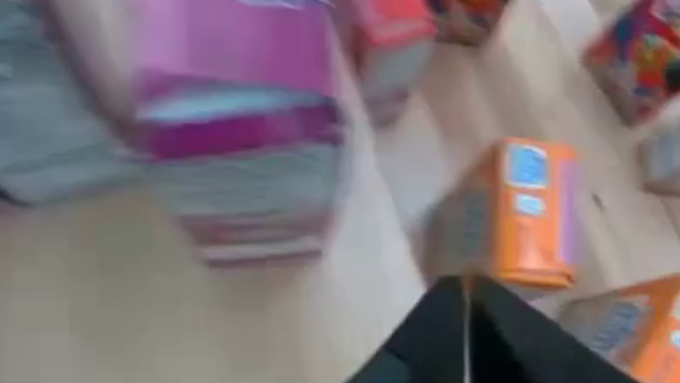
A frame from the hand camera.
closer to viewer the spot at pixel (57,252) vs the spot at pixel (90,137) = spot at pixel (90,137)
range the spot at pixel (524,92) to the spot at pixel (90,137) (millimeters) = 333
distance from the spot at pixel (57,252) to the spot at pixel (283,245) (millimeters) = 81
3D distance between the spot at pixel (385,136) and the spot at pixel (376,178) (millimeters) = 174
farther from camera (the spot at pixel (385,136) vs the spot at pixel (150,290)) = spot at pixel (385,136)
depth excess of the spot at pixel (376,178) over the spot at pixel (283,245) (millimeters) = 43
